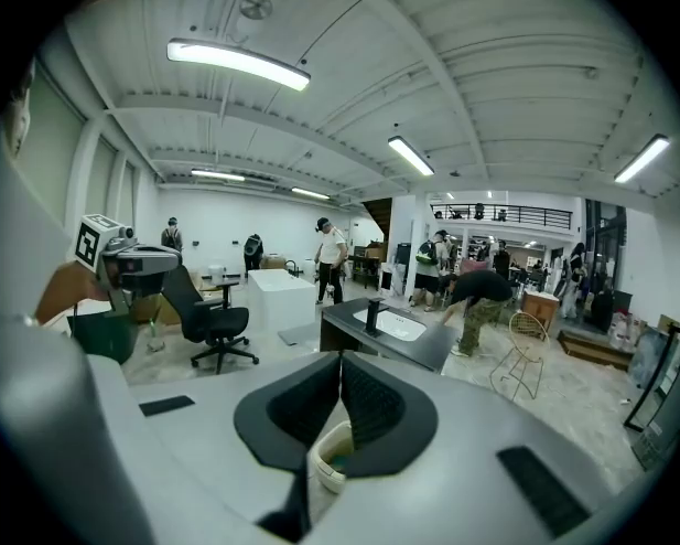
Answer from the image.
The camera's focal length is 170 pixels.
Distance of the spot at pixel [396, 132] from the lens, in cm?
~191.8 centimetres.

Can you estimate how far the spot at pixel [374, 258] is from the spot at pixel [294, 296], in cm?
~304.8 centimetres.

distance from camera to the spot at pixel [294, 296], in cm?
~222.1 centimetres.

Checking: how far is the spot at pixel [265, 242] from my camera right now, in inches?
~194.8 inches.

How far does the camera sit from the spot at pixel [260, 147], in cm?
~247.3 centimetres.

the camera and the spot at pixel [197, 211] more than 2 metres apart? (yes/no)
Yes.

